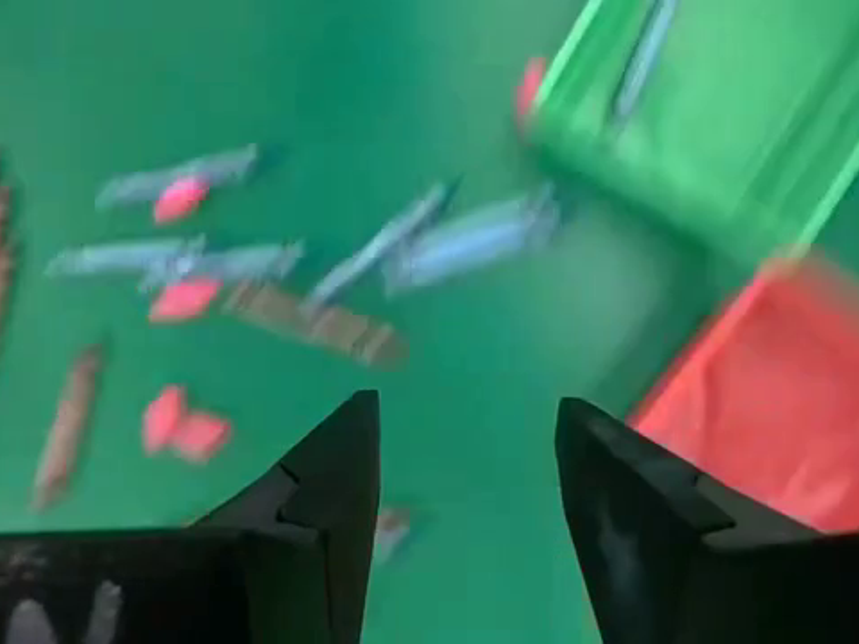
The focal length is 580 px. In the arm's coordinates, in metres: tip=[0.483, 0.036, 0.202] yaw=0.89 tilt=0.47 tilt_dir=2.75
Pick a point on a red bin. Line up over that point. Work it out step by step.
Red bin: pixel (822, 412)
Spot straight below the gripper: (489, 393)
Gap right in the image ≈ 0.148 m
Gap up in the image ≈ -0.008 m
Image right, in the arm's axes = (cos(yaw), sin(yaw)) = (cos(0.89), sin(0.89)) = (0.629, 0.777)
Image up, in the arm's axes = (-sin(yaw), cos(yaw)) = (-0.777, 0.629)
Move = gap right · image right + gap up · image up = 0.148 · (0.629, 0.777) + (-0.008) · (-0.777, 0.629) = (0.099, 0.110) m
Goal = tip + move = (0.483, 0.036) + (0.099, 0.110) = (0.582, 0.146) m
Distance to move = √(0.099² + 0.110²) = 0.148 m
Already lined up (within 0.02 m)? 0.148 ≥ 0.02, so no
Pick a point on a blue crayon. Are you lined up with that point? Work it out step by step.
Blue crayon: pixel (645, 52)
Spot straight below the gripper: (489, 393)
Gap right in the image ≈ 0.070 m
Gap up in the image ≈ 0.148 m
Image right, in the arm's axes = (cos(yaw), sin(yaw)) = (cos(0.89), sin(0.89)) = (0.629, 0.777)
Image up, in the arm's axes = (-sin(yaw), cos(yaw)) = (-0.777, 0.629)
Move = gap right · image right + gap up · image up = 0.070 · (0.629, 0.777) + 0.148 · (-0.777, 0.629) = (-0.071, 0.147) m
Goal = tip + move = (0.483, 0.036) + (-0.071, 0.147) = (0.412, 0.183) m
Distance to move = √((-0.071)² + 0.147²) = 0.163 m
Lined up (within 0.02 m)? 0.163 ≥ 0.02, so no
